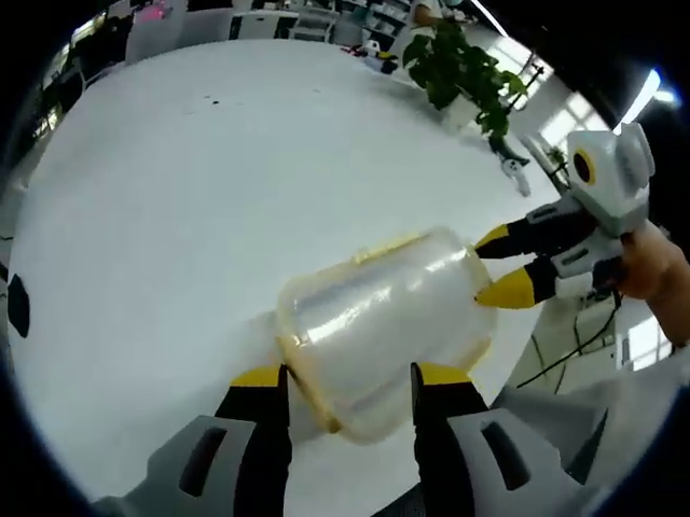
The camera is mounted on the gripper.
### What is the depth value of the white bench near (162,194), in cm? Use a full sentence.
The range from the camera to the white bench near (162,194) is 18.0 centimetres.

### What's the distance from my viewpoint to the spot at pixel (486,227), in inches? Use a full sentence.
In this image, the depth of the spot at pixel (486,227) is roughly 14.2 inches.

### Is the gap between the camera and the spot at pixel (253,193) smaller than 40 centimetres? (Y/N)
Y

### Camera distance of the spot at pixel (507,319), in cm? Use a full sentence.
The spot at pixel (507,319) has a depth from the camera of 28.4 centimetres.

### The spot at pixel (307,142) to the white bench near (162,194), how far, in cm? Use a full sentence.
The 3D distance between the spot at pixel (307,142) and the white bench near (162,194) comes to 20.3 centimetres.

